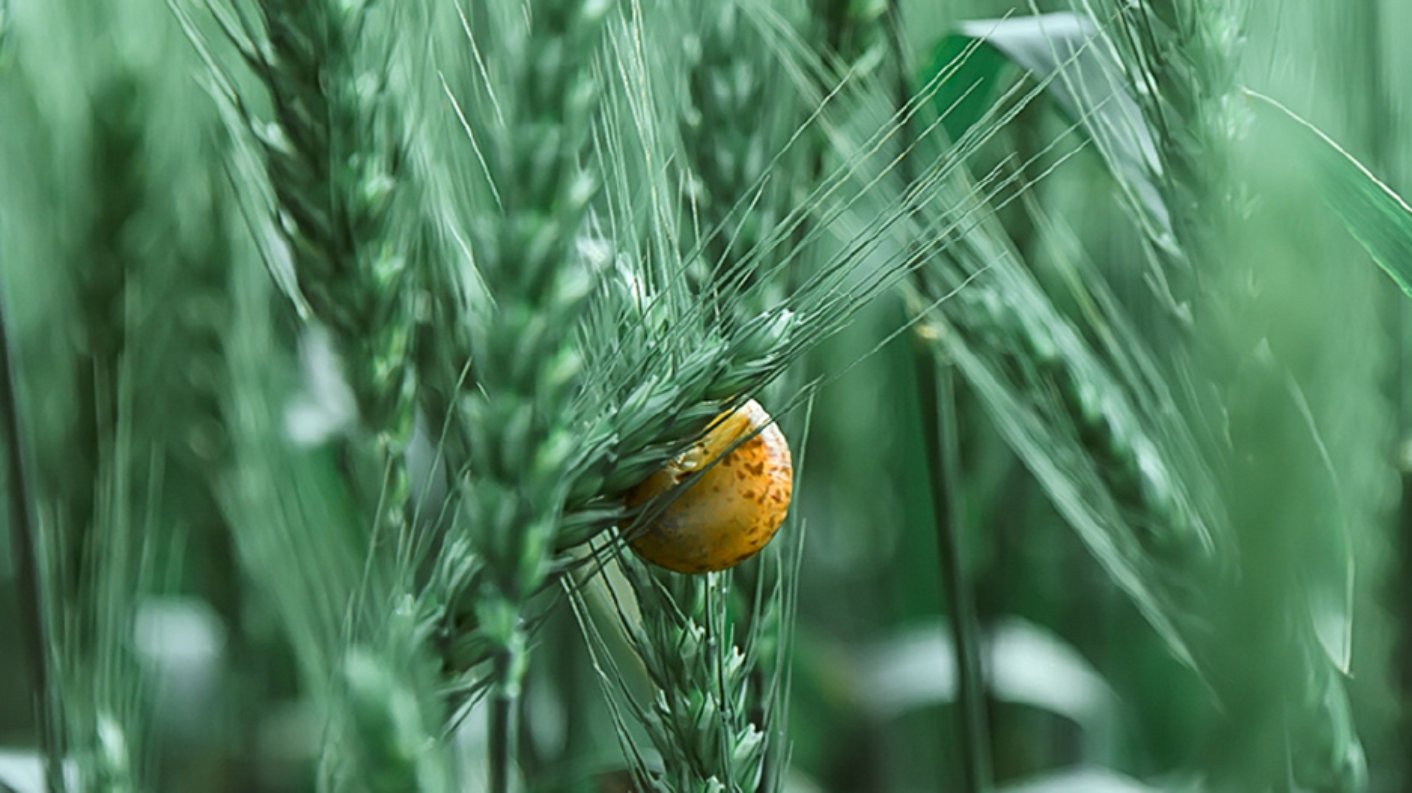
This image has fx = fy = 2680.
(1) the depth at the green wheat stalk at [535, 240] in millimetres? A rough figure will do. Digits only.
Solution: 234
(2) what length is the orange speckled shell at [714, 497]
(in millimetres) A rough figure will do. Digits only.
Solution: 18
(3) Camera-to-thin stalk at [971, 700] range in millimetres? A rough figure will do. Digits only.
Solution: 338
